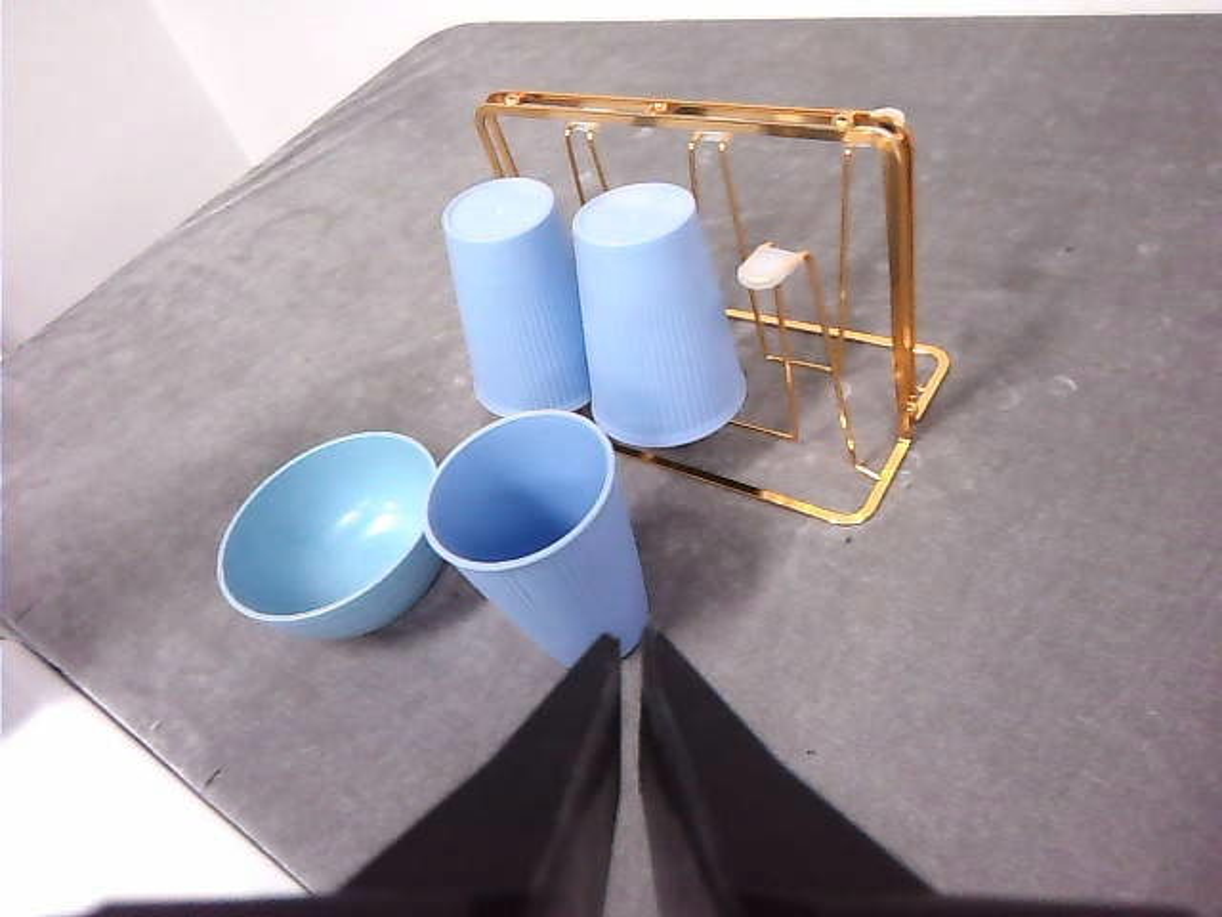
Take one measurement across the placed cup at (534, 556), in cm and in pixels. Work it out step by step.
Real span ≈ 11.5 cm
Edge pixels: (502, 419), (560, 663)
Span in pixels = √((560 - 502)² + (663 - 419)²) = 251 px
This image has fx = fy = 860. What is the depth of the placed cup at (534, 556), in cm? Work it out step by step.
Depth = focal length × real span / span in pixels = 860 × 11.5 / 251 = 39.4 cm
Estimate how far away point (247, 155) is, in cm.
139.9
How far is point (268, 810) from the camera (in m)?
0.405
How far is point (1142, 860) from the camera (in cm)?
29.7
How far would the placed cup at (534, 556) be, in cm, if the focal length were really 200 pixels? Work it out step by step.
Depth = focal length × real span / span in pixels = 200 × 11.5 / 251 = 9.2 cm
